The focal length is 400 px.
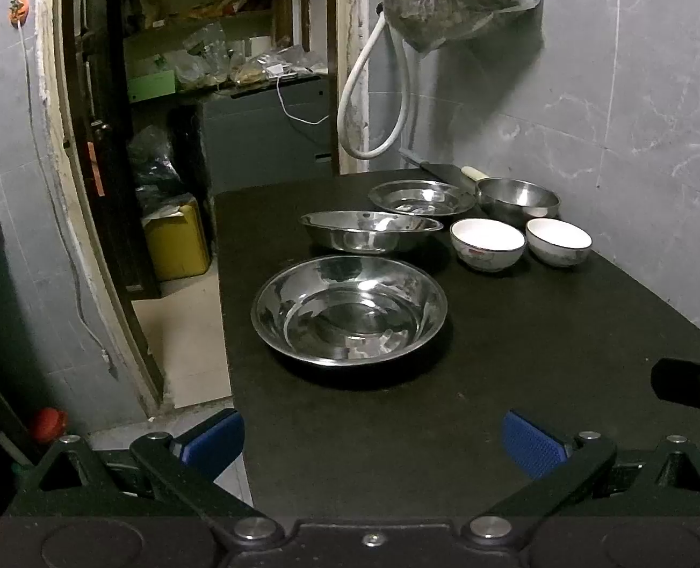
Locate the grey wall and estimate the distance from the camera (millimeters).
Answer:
[664,106], 327 millimeters

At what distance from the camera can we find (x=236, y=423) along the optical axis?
134 mm

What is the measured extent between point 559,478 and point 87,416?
4.616ft

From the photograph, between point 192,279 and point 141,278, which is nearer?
point 141,278

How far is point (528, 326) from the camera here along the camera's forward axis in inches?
13.94

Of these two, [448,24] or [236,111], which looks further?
[236,111]

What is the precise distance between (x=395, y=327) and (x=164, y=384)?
4.019ft

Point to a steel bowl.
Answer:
[517, 198]

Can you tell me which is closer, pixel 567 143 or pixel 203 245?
pixel 567 143

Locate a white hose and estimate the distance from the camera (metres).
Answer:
(345,106), 0.804 metres

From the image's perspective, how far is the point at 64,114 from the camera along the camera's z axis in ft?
2.32

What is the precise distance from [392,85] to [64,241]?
2.950ft

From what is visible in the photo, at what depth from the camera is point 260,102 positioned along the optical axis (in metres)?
1.19

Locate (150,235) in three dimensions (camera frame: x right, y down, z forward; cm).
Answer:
(-91.3, -23.1, 167.6)

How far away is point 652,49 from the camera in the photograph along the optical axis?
31.2cm

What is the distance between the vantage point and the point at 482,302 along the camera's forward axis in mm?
391

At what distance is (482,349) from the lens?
331 mm

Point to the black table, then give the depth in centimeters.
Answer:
[557,332], 34.5 centimeters

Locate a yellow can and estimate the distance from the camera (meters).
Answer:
[175, 241], 1.741 meters

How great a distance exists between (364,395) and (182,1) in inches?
81.96

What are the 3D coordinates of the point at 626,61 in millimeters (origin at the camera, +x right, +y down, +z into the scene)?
(337, -290, 357)

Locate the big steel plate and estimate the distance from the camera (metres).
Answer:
(348, 309), 0.369 metres

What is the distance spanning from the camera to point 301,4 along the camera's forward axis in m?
1.59
